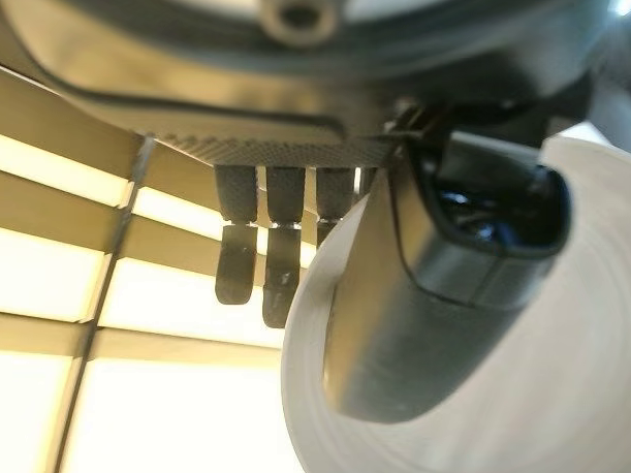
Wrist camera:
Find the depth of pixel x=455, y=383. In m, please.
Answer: 0.076
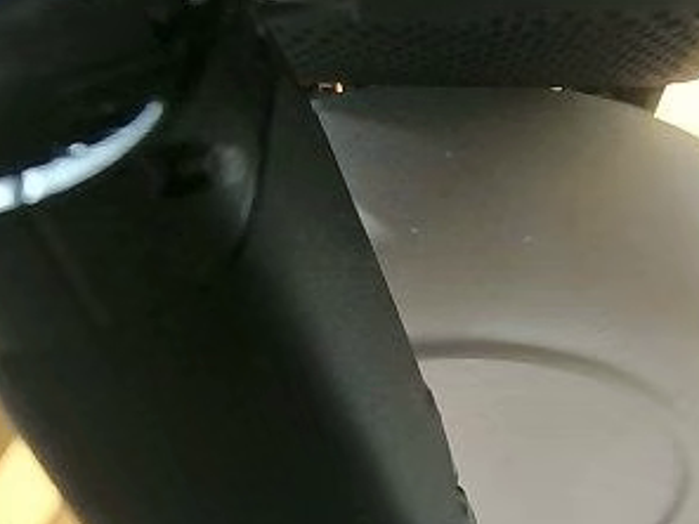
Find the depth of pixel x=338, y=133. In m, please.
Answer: 0.102
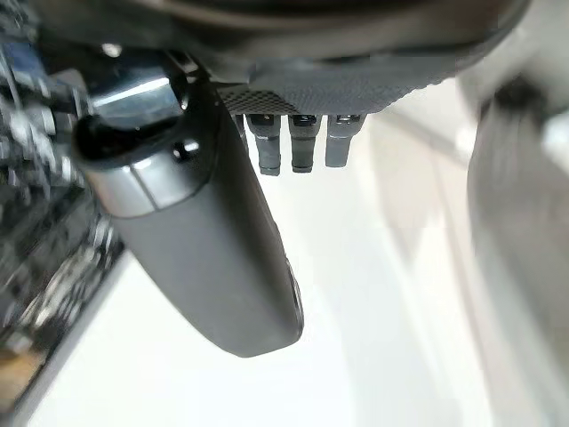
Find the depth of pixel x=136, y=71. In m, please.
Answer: 0.041
